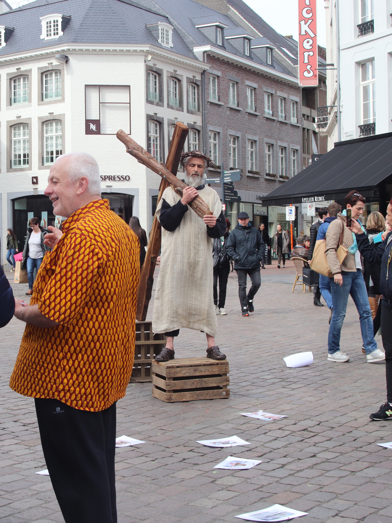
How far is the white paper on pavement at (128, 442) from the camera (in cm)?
507.0
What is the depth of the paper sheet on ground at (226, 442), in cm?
499.6
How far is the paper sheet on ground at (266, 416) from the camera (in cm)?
571.5
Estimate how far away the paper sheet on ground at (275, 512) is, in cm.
366.2
